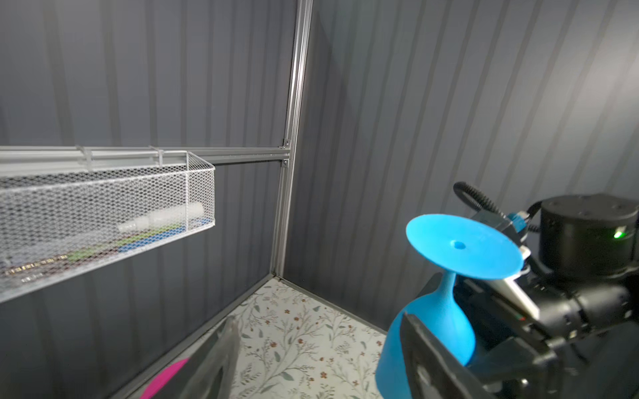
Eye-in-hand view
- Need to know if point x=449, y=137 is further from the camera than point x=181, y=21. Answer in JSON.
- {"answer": true}
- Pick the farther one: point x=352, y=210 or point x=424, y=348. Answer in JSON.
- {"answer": "point x=352, y=210"}
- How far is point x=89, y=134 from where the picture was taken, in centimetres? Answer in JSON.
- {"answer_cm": 33.7}
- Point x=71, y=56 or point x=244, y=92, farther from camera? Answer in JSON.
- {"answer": "point x=244, y=92"}
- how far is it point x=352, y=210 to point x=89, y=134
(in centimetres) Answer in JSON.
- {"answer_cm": 61.7}
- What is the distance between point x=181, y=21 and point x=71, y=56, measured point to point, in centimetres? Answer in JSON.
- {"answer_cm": 18.1}
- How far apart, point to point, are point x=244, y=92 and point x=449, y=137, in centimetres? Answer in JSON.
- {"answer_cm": 53.7}
